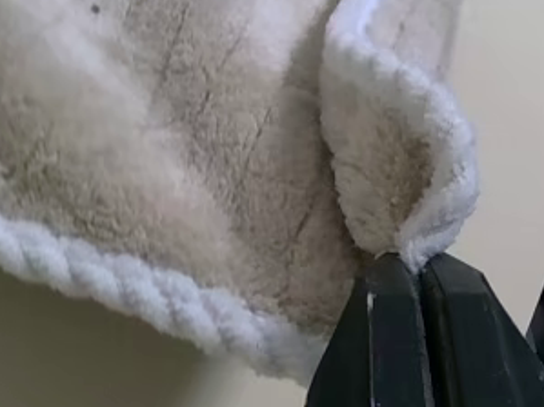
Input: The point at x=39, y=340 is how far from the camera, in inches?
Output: 6.2 inches
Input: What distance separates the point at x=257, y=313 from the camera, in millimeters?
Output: 132 millimeters
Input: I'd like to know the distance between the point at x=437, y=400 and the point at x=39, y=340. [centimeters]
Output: 10.0 centimeters
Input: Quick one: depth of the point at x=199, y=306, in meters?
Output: 0.128 meters
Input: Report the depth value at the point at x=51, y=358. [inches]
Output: 6.2 inches
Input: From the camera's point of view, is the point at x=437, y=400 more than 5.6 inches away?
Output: no
